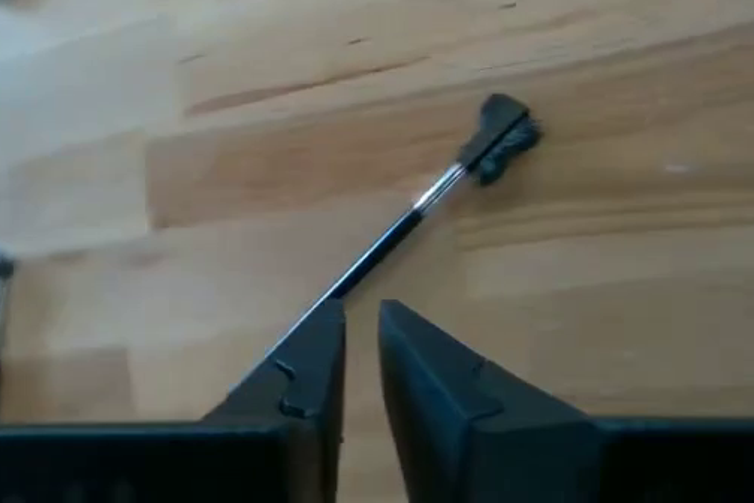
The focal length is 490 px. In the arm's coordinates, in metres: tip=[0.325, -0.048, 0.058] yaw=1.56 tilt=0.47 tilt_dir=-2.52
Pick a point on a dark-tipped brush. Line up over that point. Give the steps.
Dark-tipped brush: pixel (431, 198)
Where the gripper would land: (406, 290)
Error right in the image ≈ 0.010 m
Error up in the image ≈ 0.034 m
Image right, in the arm's axes = (cos(yaw), sin(yaw)) = (cos(1.56), sin(1.56)) = (0.011, 1.000)
Image up, in the arm's axes = (-sin(yaw), cos(yaw)) = (-1.000, 0.011)
Move = error right * image right + error up * image up = 0.010 * (0.011, 1.000) + 0.034 * (-1.000, 0.011) = (-0.034, 0.010) m
Goal = tip + move = (0.325, -0.048) + (-0.034, 0.010) = (0.291, -0.038) m
Distance to move = sqrt((-0.034)^2 + 0.010^2) = 0.035 m
Lined up already (within 0.02 m)? 0.035 >= 0.02, so no
